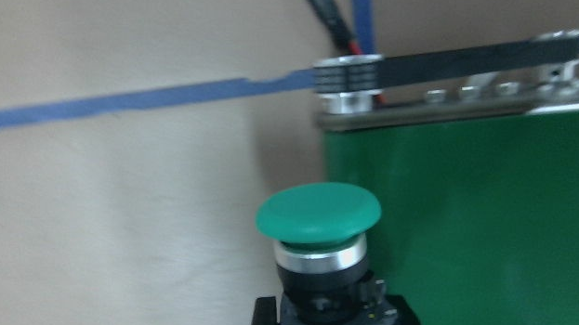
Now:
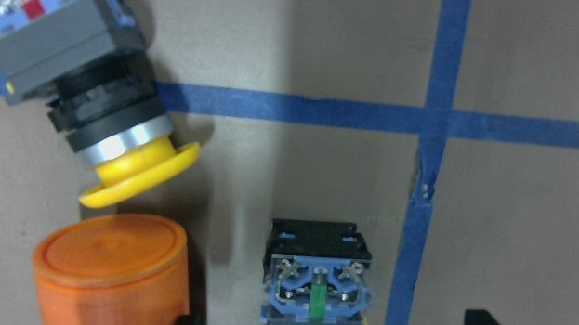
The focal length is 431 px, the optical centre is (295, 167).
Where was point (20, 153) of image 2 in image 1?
out of view
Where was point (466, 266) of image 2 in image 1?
out of view
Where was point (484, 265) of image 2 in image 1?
out of view
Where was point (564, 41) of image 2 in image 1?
out of view
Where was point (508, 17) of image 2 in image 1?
out of view
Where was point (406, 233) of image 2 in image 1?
out of view
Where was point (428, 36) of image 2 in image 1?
out of view
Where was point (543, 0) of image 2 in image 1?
out of view
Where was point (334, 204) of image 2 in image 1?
out of view
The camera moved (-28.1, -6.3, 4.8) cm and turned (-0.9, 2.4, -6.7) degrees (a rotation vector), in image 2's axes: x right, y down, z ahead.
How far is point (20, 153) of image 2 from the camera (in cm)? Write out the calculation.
In image 1: out of view, so can't triangulate
Estimated depth ≈ 15.2 cm
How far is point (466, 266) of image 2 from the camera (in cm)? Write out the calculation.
In image 1: out of view, so can't triangulate
Estimated depth ≈ 17.4 cm
